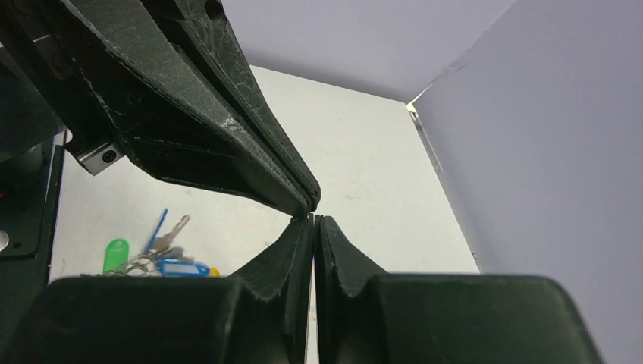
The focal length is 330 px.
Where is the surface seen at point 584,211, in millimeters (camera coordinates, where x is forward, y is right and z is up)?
(567, 462, -52)

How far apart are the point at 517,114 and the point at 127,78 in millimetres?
737

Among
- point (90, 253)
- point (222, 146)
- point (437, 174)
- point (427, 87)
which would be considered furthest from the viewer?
point (427, 87)

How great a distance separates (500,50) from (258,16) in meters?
0.514

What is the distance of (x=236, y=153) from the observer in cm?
12.3

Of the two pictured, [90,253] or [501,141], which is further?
[501,141]

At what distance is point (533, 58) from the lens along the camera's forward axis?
2.116 feet

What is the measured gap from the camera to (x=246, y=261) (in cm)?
43.3

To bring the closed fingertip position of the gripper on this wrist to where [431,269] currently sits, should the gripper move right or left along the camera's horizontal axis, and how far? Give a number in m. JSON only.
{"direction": "right", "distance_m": 0.212}

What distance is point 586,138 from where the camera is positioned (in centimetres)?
56.7

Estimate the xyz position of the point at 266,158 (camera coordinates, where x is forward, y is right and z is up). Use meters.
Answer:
(0.121, -0.019, 0.009)

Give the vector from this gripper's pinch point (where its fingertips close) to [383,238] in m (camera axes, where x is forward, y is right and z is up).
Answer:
(0.435, 0.117, -0.083)

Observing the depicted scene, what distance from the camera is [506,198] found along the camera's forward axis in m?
0.684

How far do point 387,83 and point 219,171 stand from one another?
0.746 m

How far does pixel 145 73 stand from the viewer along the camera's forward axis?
0.329 ft

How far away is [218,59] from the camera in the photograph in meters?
0.114

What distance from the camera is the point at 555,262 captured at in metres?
0.602

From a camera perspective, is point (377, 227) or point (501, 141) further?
point (501, 141)

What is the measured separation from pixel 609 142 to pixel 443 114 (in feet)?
1.144

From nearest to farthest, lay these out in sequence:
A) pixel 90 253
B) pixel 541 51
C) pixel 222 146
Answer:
pixel 222 146 → pixel 90 253 → pixel 541 51

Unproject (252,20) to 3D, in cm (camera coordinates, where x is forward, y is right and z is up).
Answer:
(57.6, -11.7, 28.3)

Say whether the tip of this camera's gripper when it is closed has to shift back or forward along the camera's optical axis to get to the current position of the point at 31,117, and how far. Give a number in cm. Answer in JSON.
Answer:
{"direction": "forward", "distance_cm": 11.7}

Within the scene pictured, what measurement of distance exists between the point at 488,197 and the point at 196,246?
0.611m

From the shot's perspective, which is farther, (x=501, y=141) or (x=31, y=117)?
(x=501, y=141)

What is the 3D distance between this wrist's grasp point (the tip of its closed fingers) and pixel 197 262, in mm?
301

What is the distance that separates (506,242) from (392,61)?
464mm

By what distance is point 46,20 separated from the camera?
100 millimetres
